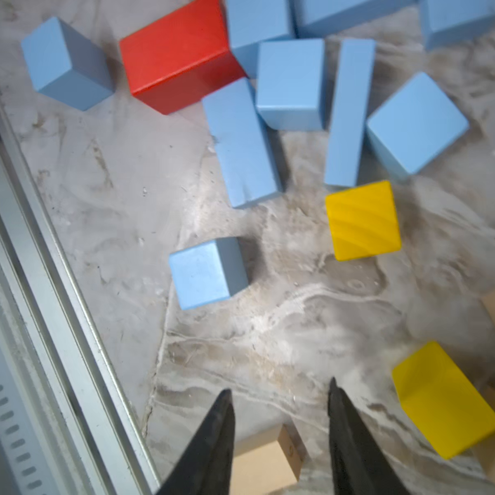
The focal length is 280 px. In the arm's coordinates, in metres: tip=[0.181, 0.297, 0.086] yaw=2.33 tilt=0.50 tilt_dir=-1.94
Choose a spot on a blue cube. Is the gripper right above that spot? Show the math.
Blue cube: at (207, 269)
Going straight down, the gripper lands at: (312, 337)
Offset right in the image: about -0.051 m
Offset up in the image: about 0.038 m
Image right, in the arm's axes = (cos(yaw), sin(yaw)) = (cos(2.33), sin(2.33)) = (-0.688, 0.725)
Image up, in the arm's axes = (-sin(yaw), cos(yaw)) = (-0.725, -0.688)
Move = offset right * image right + offset up * image up = -0.051 * (-0.688, 0.725) + 0.038 * (-0.725, -0.688) = (0.008, -0.063) m
Target = tip + move = (0.181, 0.297) + (0.008, -0.063) = (0.189, 0.234) m
Distance to move = sqrt(0.008^2 + (-0.063)^2) = 0.064 m
Lined up (within 0.02 m)? 0.064 >= 0.02, so no
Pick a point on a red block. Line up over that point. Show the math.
Red block: at (179, 62)
Going straight down, the gripper lands at: (312, 337)
Offset right in the image: about -0.064 m
Offset up in the image: about 0.136 m
Image right, in the arm's axes = (cos(yaw), sin(yaw)) = (cos(2.33), sin(2.33)) = (-0.688, 0.725)
Image up, in the arm's axes = (-sin(yaw), cos(yaw)) = (-0.725, -0.688)
Move = offset right * image right + offset up * image up = -0.064 * (-0.688, 0.725) + 0.136 * (-0.725, -0.688) = (-0.055, -0.140) m
Target = tip + move = (0.181, 0.297) + (-0.055, -0.140) = (0.126, 0.157) m
Distance to move = sqrt((-0.055)^2 + (-0.140)^2) = 0.150 m
Lined up before moving (within 0.02 m)? 0.150 >= 0.02, so no
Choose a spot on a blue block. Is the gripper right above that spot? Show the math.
Blue block: at (67, 62)
Going straight down, the gripper lands at: (312, 337)
Offset right in the image: about -0.134 m
Offset up in the image: about 0.145 m
Image right, in the arm's axes = (cos(yaw), sin(yaw)) = (cos(2.33), sin(2.33)) = (-0.688, 0.725)
Image up, in the arm's axes = (-sin(yaw), cos(yaw)) = (-0.725, -0.688)
Move = offset right * image right + offset up * image up = -0.134 * (-0.688, 0.725) + 0.145 * (-0.725, -0.688) = (-0.013, -0.197) m
Target = tip + move = (0.181, 0.297) + (-0.013, -0.197) = (0.168, 0.100) m
Distance to move = sqrt((-0.013)^2 + (-0.197)^2) = 0.197 m
Lined up (within 0.02 m)? 0.197 >= 0.02, so no
